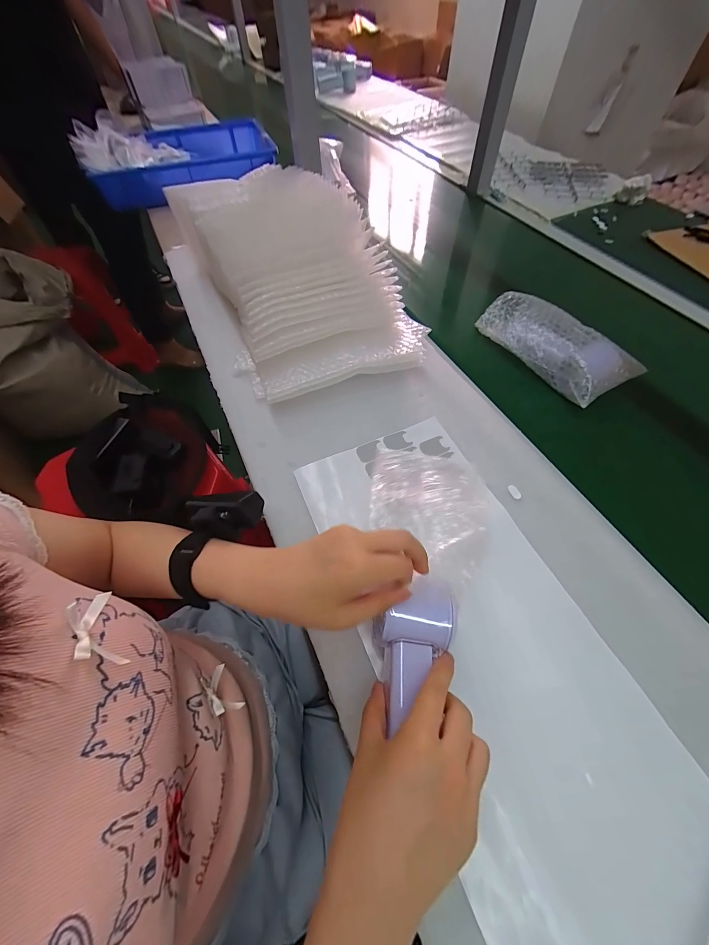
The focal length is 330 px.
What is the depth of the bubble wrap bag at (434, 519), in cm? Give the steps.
Opposite edges: (455, 461), (456, 599)
True size ≈ 14.0 cm
Size in pixels = √((456 − 455)² + (599 − 461)²) = 138 px
Depth = focal length × true size ÷ size in pixels = 330 × 14.0 ÷ 138 = 33.5 cm
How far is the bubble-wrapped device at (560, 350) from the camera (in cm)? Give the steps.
Opposite edges: (495, 299), (613, 388)
True size ≈ 21.2 cm
Size in pixels = √((613 − 495)² + (388 − 299)²) = 148 px
Depth = focal length × true size ÷ size in pixels = 330 × 21.2 ÷ 148 = 47.3 cm
